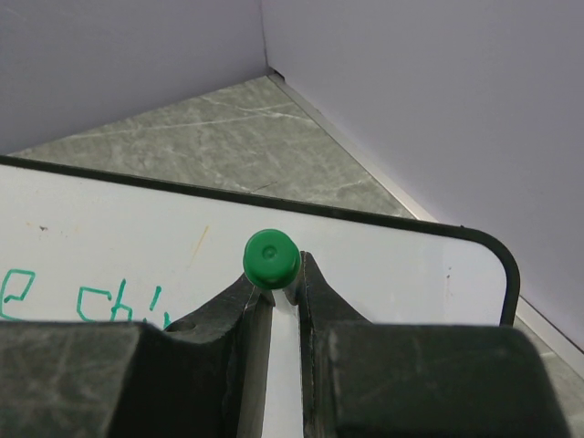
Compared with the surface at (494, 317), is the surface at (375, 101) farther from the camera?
yes
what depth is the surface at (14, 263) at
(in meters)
0.228
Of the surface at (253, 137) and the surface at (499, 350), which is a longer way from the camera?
surface at (253, 137)
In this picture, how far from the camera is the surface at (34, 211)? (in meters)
0.226
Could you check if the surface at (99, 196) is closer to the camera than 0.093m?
no
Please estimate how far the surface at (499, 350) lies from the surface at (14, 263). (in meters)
0.281
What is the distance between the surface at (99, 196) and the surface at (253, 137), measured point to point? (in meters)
0.369
